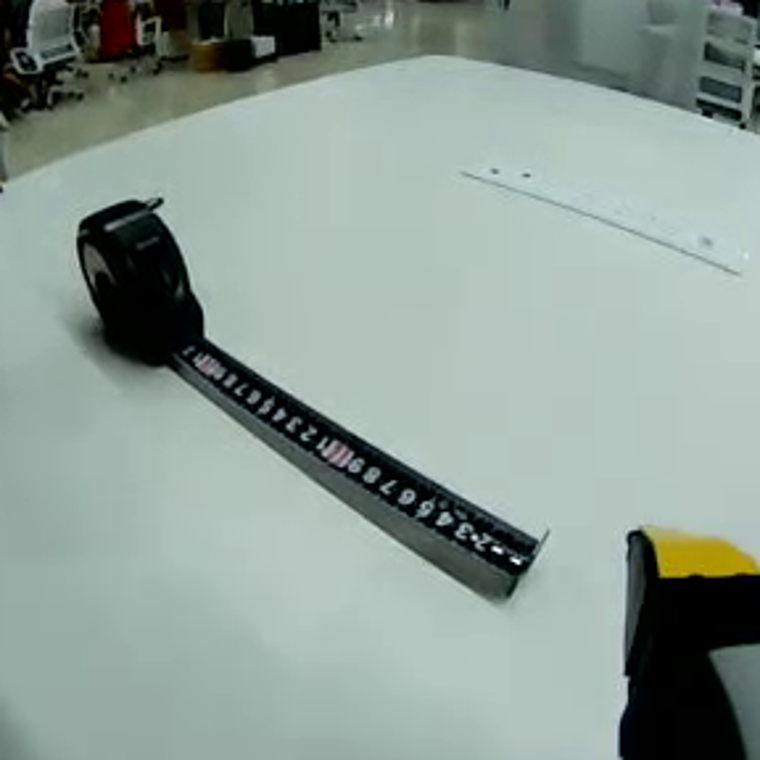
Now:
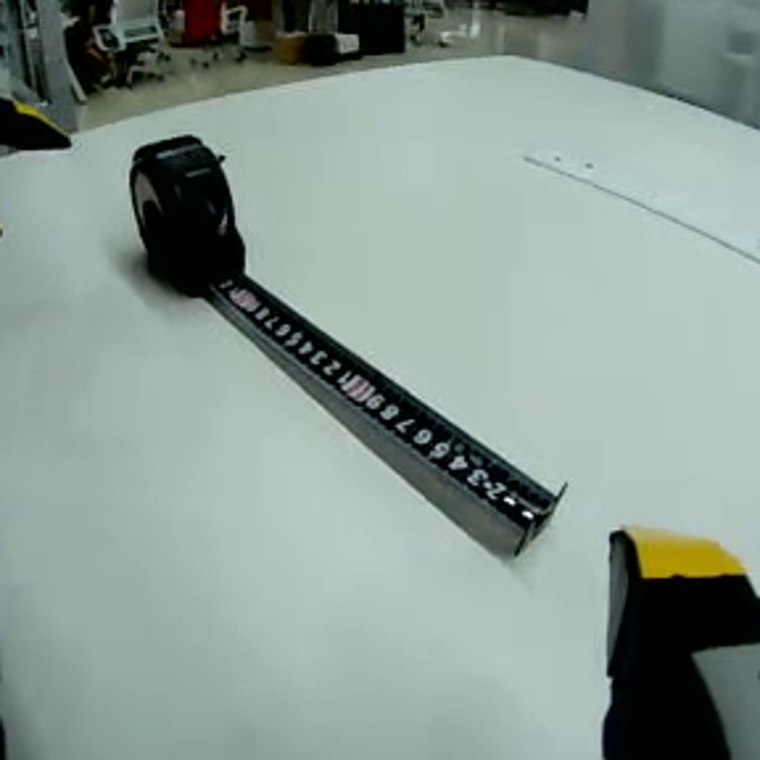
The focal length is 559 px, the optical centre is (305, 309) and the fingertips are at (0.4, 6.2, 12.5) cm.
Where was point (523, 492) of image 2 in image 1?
[508, 540]
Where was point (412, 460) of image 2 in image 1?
[399, 520]
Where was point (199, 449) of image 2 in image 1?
[188, 531]
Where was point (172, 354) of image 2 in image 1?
[140, 428]
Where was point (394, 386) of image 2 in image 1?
[373, 449]
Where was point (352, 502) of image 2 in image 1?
[345, 567]
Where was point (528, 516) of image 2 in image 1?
[515, 563]
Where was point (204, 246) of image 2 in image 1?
[162, 314]
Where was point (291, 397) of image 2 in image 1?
[268, 464]
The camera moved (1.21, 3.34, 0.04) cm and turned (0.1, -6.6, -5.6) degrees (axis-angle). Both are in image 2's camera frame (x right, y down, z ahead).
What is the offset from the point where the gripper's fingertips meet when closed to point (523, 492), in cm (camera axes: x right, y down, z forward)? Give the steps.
Match in image 1: (508, 540)
Lens distortion: too large to triangulate
Estimated depth: about 19.0 cm
Right of the camera: about 8.2 cm
Down from the camera: about 6.8 cm
From the fingertips = (right, down, depth) - fingertips = (8.2, 6.8, 19.0) - (0.4, 6.2, 12.5) = (7.8, 0.6, 6.5) cm
Between the fingers? no
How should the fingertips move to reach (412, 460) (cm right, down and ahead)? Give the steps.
Match in image 1: (399, 520)
Lens distortion: too large to triangulate
Estimated depth: about 21.5 cm
Right of the camera: about 4.3 cm
Down from the camera: about 6.0 cm
From the fingertips = (right, down, depth) - fingertips = (4.3, 6.0, 21.5) - (0.4, 6.2, 12.5) = (3.9, -0.2, 9.0) cm
Between the fingers? no
